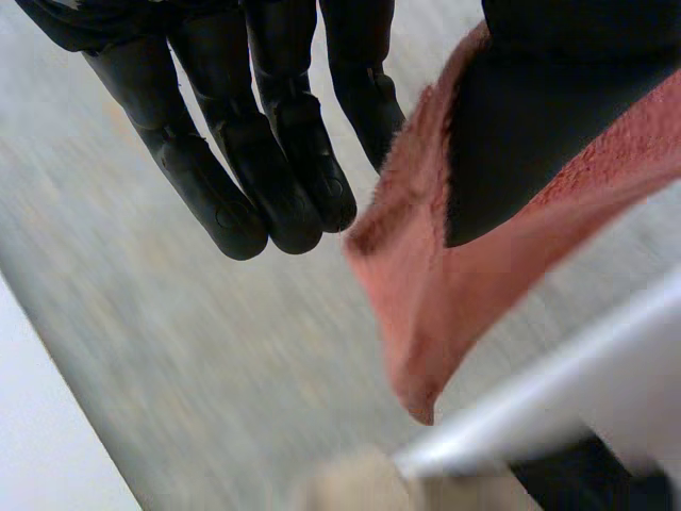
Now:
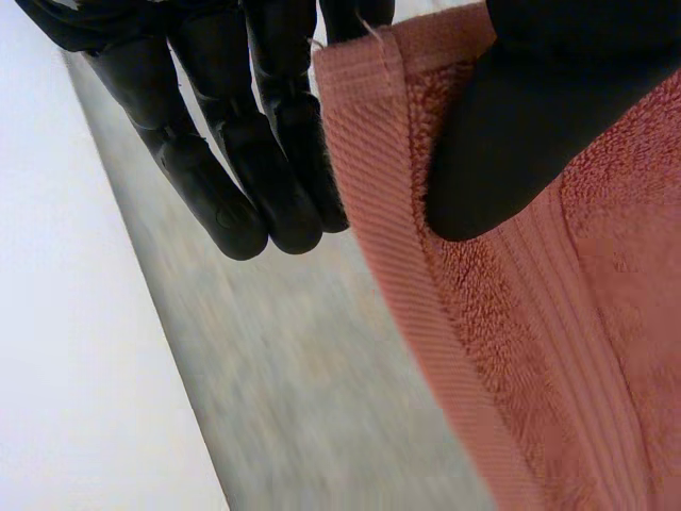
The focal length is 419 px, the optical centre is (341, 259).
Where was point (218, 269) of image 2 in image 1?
[35, 165]
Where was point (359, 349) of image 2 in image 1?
[192, 236]
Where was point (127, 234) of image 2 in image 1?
out of view
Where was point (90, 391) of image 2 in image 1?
out of view
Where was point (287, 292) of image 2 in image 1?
[115, 185]
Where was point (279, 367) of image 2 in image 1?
[113, 260]
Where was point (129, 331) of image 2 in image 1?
out of view
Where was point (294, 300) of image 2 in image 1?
[123, 193]
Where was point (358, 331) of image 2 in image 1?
[190, 219]
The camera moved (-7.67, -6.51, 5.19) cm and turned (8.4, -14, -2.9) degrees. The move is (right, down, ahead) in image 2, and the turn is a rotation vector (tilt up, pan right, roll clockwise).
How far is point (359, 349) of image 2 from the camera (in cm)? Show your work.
In image 1: (192, 236)
Lens distortion: small
Corrected for the turn = (192, 236) rotated by (-8.4, 14, 2.9) degrees = (300, 293)
Disparity in x = 300 − 359 = -59 px
Pixels from centre = 300 − 341 = -41 px
Depth = (focal length × move right − pixels from centre × move ahead) / disparity = (419 × (-7.67) − (-41) × 5.19) / (-59) = (-3213.73 − (-212.79)) / (-59) = -3000.94 / (-59) = 50.9 cm
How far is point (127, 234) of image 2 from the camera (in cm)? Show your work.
In image 1: out of view, so can't triangulate
Depth ≈ 59.6 cm
